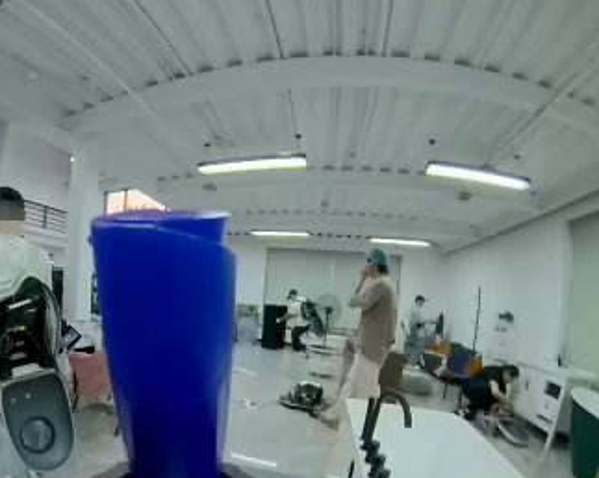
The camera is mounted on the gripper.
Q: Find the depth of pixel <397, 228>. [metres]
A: 5.621 metres
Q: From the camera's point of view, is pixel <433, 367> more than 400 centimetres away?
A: yes
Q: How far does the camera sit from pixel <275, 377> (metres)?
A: 3.674 metres
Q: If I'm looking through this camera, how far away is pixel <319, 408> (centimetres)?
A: 270.8 centimetres
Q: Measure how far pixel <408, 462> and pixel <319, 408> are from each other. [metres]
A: 1.639 metres
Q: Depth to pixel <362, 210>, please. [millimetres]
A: 5354 millimetres
